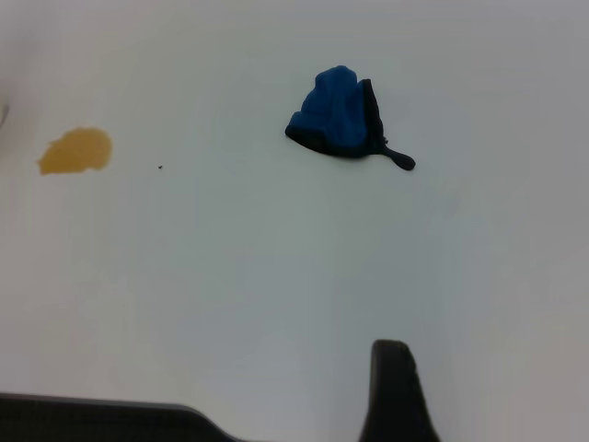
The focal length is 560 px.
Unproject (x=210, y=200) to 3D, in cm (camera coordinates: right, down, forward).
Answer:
(-8.1, -2.6, 57.1)

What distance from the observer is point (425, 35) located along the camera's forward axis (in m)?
0.70

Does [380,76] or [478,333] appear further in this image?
[380,76]

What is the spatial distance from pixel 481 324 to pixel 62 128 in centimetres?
48.5

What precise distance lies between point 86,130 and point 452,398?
46.6 centimetres

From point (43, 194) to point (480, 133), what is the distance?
1.524 ft

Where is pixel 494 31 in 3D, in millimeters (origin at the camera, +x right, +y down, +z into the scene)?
(252, -239, 695)

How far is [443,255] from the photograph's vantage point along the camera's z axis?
20.67 inches

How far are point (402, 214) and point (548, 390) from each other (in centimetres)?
19.9

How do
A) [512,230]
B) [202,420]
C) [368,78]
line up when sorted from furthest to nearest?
[368,78], [512,230], [202,420]

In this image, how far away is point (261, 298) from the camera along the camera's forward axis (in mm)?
509

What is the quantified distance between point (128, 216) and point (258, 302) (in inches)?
6.48

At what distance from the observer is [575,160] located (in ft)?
1.91

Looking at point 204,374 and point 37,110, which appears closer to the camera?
point 204,374

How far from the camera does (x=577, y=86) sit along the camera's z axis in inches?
25.26

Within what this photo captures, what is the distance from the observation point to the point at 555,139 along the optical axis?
1.962 feet

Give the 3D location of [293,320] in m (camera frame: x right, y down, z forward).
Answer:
(0.003, 0.084, 0.496)

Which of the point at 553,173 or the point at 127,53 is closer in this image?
the point at 553,173

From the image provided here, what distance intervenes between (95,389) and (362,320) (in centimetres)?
23.3

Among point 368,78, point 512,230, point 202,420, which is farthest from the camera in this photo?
point 368,78

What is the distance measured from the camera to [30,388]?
1.554 ft

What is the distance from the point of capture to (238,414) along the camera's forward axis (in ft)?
1.49

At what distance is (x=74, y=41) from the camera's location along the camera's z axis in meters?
0.71
